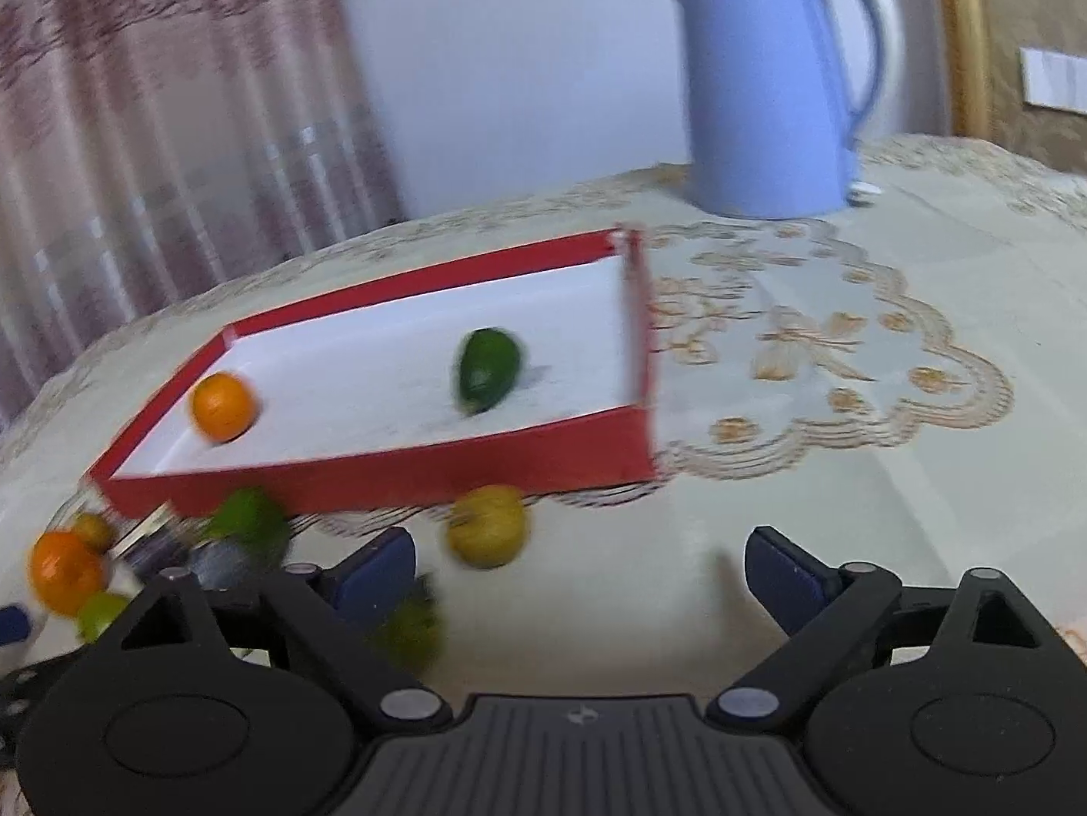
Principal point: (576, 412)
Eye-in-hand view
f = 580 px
xyz of the blue kettle relative to the camera, in inches, axes x right, y down, z forward.
5.9, -8.3, 15.3

